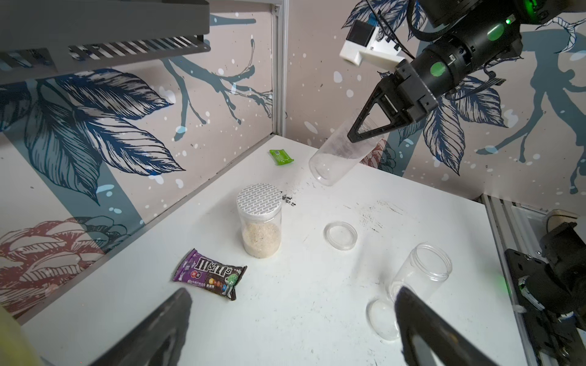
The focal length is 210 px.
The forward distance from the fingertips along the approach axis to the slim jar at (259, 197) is 0.264 meters.
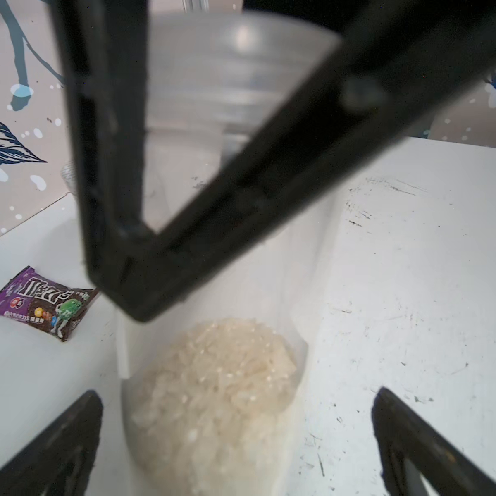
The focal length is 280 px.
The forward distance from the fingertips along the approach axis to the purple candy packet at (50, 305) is 0.164 meters.
